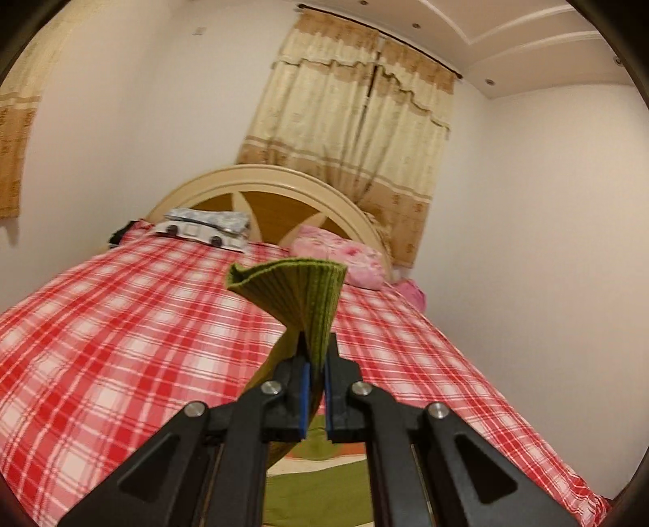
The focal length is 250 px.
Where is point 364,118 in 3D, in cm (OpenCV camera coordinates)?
(33.8, -112.4, 148.3)

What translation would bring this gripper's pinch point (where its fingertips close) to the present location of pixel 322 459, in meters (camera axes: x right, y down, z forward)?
(0.009, 0.262, 0.190)

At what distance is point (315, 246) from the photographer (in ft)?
4.635

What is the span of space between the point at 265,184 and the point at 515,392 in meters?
2.090

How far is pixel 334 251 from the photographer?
54.71 inches

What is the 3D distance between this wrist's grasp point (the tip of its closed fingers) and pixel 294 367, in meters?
0.045

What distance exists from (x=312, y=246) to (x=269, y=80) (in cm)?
125.7

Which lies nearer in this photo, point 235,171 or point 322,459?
point 322,459

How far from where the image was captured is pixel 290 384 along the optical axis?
7.8 centimetres

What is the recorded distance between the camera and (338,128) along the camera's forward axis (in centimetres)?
148.9

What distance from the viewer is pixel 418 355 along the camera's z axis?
0.754 metres

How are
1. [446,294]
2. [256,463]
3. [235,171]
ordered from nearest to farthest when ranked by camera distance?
[256,463] < [235,171] < [446,294]

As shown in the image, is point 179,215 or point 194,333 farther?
point 179,215

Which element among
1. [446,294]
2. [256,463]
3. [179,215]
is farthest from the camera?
[446,294]

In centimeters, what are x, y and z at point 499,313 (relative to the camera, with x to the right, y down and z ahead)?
(123.2, 25.1, 133.3)

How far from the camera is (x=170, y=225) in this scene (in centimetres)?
119.3

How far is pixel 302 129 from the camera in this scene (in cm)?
147.2

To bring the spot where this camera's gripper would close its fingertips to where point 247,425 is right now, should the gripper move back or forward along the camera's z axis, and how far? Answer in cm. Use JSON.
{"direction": "back", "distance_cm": 7.4}

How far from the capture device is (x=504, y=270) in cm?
134.4

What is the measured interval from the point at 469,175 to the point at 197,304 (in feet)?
7.330

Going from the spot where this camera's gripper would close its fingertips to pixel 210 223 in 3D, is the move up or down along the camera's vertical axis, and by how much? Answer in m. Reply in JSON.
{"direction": "up", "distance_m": 0.338}

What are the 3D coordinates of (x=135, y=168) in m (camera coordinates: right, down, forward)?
(-1.340, -0.795, 1.330)

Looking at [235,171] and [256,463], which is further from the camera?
[235,171]

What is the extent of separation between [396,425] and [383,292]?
1.358 meters

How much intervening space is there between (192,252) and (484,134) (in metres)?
2.461

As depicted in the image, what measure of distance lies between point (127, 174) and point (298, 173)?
1314mm

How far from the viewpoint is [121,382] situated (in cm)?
31.3
